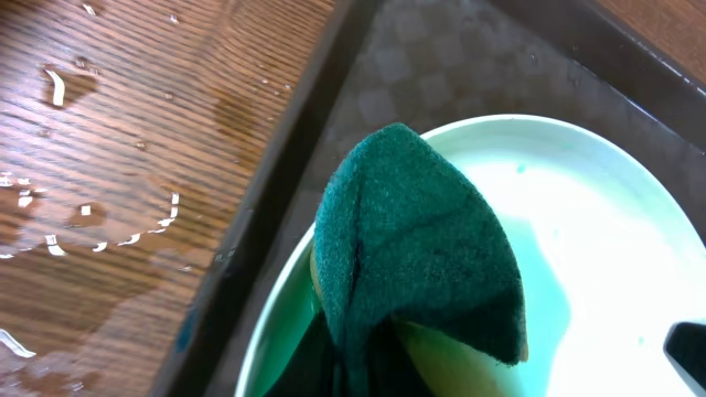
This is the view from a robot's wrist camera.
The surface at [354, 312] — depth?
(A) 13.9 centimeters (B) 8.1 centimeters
(B) 8.1 centimeters
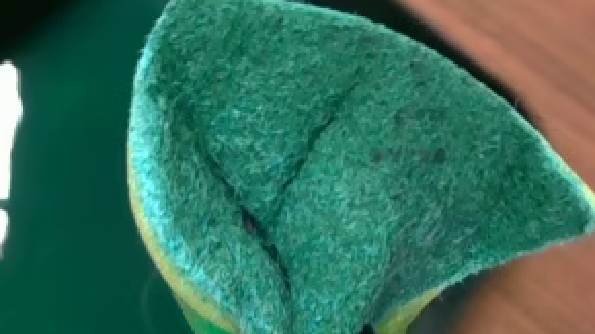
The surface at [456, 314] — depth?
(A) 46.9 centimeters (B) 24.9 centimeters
(B) 24.9 centimeters
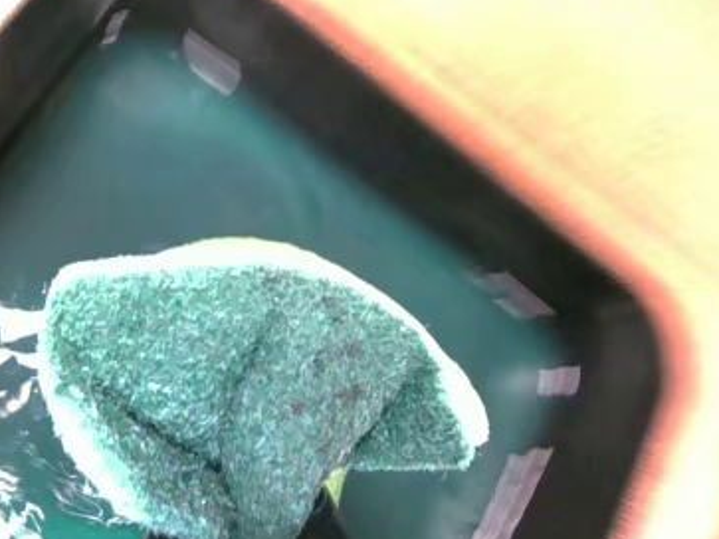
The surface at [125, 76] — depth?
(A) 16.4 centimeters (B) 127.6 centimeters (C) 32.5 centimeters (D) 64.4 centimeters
(A) 16.4 centimeters
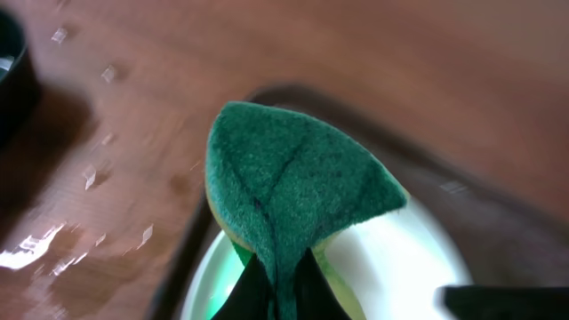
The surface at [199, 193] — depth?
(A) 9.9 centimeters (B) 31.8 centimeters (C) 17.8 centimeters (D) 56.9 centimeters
(C) 17.8 centimeters
